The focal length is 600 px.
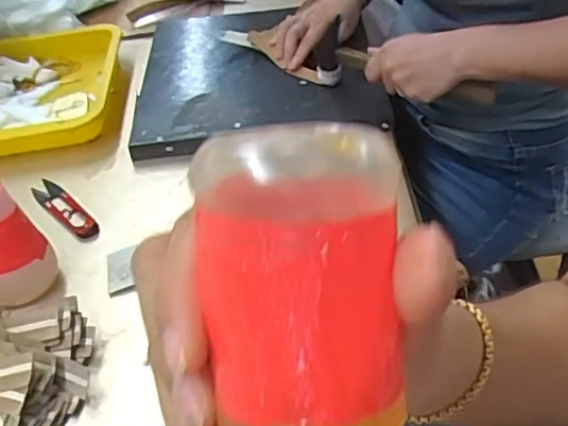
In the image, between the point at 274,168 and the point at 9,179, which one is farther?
the point at 9,179

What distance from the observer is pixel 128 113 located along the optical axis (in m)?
0.749

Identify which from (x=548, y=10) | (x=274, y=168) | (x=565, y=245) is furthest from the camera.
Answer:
(x=565, y=245)

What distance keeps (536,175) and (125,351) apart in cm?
51.9

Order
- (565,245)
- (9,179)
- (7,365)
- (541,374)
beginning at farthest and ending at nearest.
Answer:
(565,245), (9,179), (7,365), (541,374)

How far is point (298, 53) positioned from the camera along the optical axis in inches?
29.69

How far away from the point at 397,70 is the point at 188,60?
31.4 cm

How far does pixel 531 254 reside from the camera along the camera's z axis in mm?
811

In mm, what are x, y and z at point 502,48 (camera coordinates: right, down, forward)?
(207, -156, 547)

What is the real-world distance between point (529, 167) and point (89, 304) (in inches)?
20.50

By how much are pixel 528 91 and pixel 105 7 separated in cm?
66.8

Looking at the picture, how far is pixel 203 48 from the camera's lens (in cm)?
82.1

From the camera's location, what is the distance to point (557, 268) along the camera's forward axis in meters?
0.882

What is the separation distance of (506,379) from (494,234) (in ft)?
1.558

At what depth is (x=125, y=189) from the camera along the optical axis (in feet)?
2.176

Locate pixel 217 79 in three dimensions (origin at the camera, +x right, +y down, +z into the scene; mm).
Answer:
(-84, -170, 765)

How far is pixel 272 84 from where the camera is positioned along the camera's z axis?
0.732 meters

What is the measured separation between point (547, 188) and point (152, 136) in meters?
0.486

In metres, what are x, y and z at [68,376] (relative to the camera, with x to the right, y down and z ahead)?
(-0.162, 0.123, 0.483)

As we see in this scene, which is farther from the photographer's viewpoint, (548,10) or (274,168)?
(548,10)

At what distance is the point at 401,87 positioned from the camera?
619mm

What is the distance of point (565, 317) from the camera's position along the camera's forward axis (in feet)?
1.038

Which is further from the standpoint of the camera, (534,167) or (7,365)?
(534,167)
